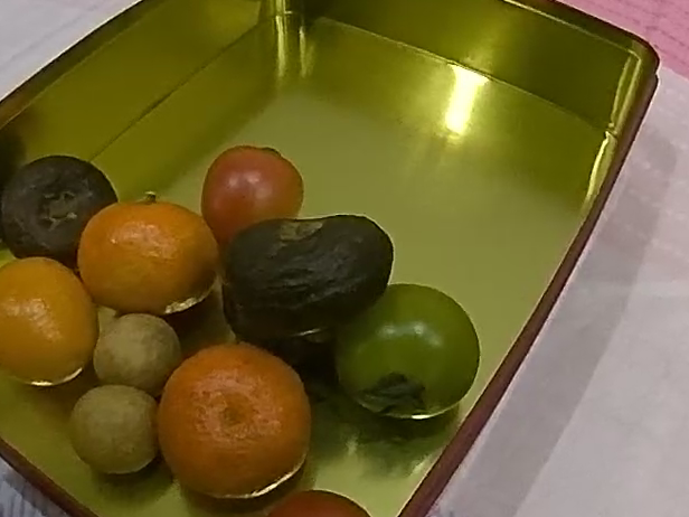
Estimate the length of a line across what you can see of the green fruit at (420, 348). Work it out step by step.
Physical span ~ 3.7 cm
Opposite edges: (359, 407), (462, 309)
Span in the image = sqrt((462 - 359)**2 + (407 - 309)**2) = 142 px
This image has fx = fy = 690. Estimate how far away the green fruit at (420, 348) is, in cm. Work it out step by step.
Depth = focal length * physical span / span in the image = 690 * 3.7 / 142 = 18.0 cm
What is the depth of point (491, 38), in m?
0.255
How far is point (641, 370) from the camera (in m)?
0.198
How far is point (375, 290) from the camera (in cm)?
16.5
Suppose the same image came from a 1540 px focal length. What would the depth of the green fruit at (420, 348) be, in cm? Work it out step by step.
Depth = focal length * physical span / span in the image = 1540 * 3.7 / 142 = 40.1 cm
